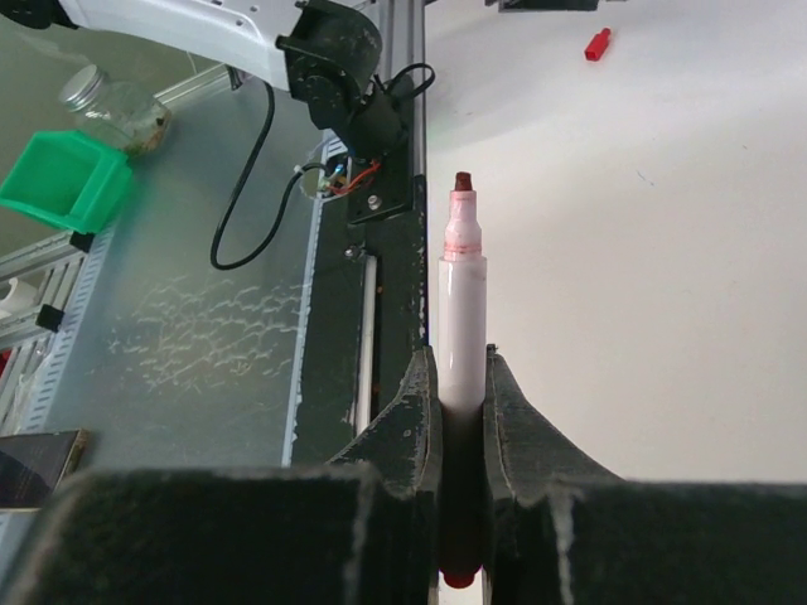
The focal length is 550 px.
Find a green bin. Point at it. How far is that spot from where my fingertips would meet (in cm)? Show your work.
Where the fingertips would meet: pixel (465, 364), depth ≈ 14.9 cm
Green bin: pixel (64, 177), depth ≈ 77.7 cm
Ahead = object depth - fingertip depth = 77.7 - 14.9 = 62.8 cm
Right of the fingertips ≈ -58.6 cm
Down from the fingertips ≈ -19.9 cm
Total distance = √(ahead² + right² + down²) = √(62.8² + (-58.6)² + (-19.9)²) = 88.2 cm
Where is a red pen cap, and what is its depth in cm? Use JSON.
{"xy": [597, 44], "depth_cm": 51.6}
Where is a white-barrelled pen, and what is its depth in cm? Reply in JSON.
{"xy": [462, 296], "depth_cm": 9.2}
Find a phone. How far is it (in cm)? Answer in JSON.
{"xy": [14, 466], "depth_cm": 54.9}
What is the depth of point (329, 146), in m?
0.617
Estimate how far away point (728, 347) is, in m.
0.347
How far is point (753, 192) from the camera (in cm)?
39.1
